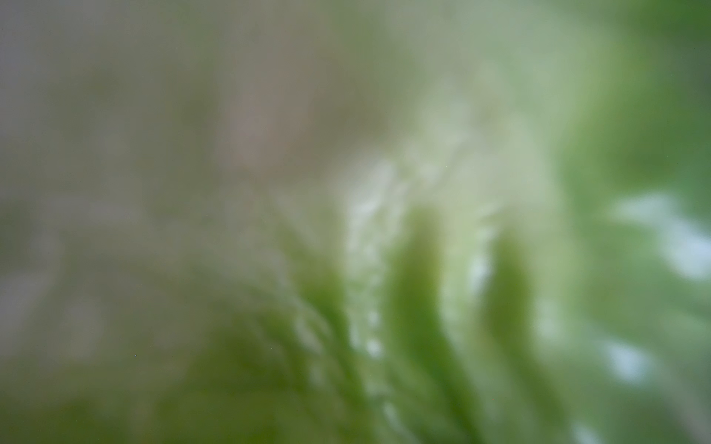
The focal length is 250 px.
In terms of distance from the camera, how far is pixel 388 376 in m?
0.078

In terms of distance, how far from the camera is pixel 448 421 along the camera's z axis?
72 mm

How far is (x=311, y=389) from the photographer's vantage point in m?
0.065

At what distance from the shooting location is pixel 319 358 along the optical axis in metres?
0.081

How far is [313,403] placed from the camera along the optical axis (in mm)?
63

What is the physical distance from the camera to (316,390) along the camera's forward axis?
0.223 feet

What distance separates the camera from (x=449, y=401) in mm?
79

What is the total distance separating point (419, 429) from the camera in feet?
0.191
